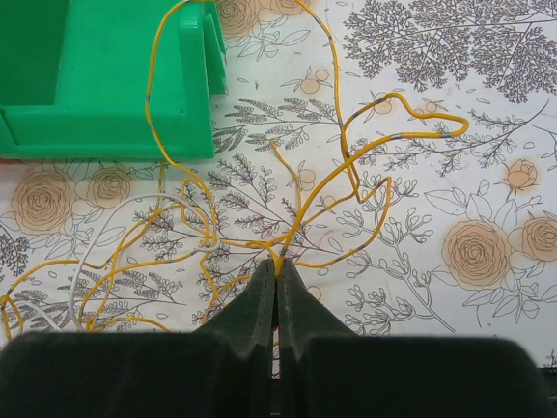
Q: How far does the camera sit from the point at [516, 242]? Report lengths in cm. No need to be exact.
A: 21cm.
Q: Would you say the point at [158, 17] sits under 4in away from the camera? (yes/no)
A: No.
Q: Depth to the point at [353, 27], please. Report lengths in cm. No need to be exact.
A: 25cm.
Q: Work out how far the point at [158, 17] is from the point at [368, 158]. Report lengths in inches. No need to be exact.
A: 7in.
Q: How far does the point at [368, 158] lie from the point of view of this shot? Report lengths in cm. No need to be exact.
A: 23cm.
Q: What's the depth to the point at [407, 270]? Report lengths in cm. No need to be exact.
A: 21cm.
